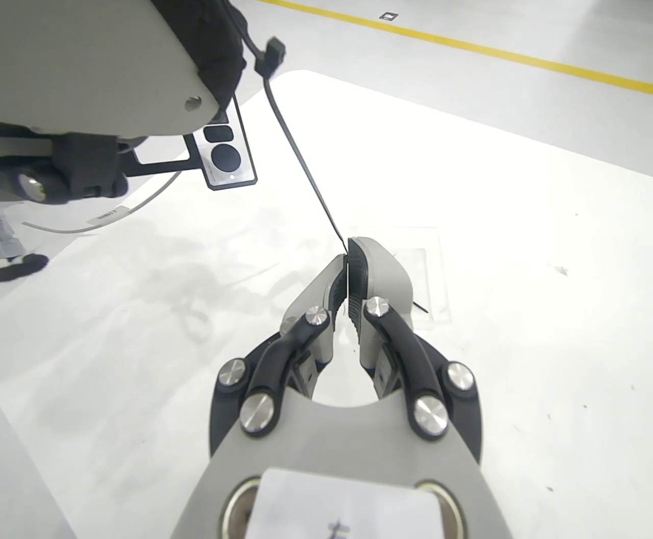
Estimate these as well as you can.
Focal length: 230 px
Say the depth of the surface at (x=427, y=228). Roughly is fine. 276 mm
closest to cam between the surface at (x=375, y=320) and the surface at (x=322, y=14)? The surface at (x=375, y=320)
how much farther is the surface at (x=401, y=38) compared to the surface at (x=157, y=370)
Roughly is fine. 1524 mm
